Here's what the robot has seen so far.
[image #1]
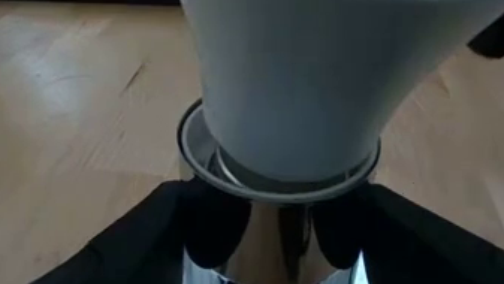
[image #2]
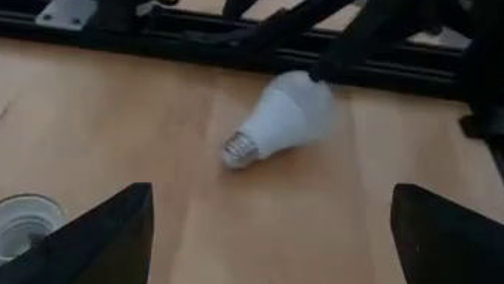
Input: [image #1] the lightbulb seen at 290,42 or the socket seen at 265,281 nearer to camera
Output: I'd say the lightbulb.
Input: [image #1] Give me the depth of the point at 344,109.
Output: It's 0.070 m away.
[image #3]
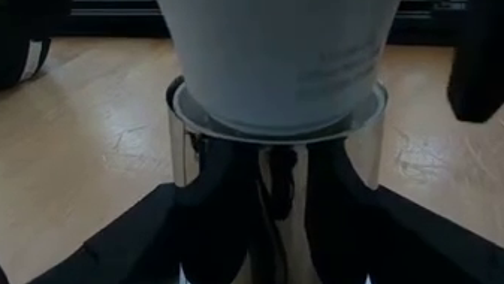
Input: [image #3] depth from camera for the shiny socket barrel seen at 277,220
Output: Depth: 0.082 m.
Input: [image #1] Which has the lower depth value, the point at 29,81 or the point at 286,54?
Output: The point at 286,54 is closer.
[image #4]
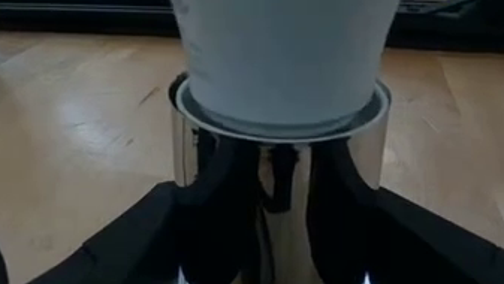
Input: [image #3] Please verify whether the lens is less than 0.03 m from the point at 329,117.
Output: No.
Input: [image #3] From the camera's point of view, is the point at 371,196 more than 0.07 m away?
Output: Yes.
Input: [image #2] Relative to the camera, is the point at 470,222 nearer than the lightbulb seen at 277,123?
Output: Yes.
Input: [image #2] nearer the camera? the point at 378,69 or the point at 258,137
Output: The point at 258,137 sits closer.
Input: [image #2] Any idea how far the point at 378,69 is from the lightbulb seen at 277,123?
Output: It comes to 0.175 m.
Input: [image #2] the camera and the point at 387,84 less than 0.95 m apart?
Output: Yes.
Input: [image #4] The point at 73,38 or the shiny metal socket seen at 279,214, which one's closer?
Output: Looks like the shiny metal socket seen at 279,214.
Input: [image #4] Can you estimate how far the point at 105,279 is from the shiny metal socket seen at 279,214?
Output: Roughly 0.033 m in a straight line.
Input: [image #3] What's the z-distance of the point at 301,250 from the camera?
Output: The camera is 0.086 m from the point at 301,250.
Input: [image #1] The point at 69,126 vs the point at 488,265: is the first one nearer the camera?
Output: No.
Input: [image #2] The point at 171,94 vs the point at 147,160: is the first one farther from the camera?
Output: Yes.
